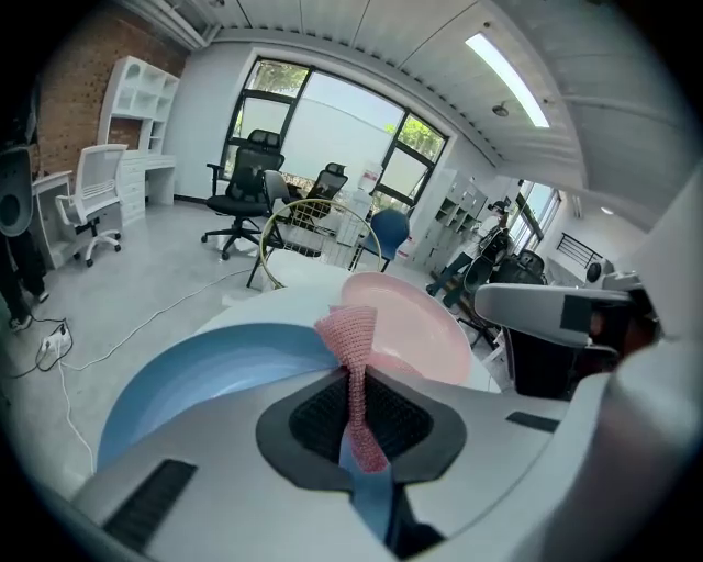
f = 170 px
Is the spot at (300, 177) nearer to the camera than the spot at (218, 233), or the other way round? The spot at (218, 233)
Compute the depth of the spot at (305, 176) in camera coordinates. [metres] No need to be exact. 2.4 meters
The spot at (352, 169) is how far from the camera, in metres? No need to be exact. 2.4 meters
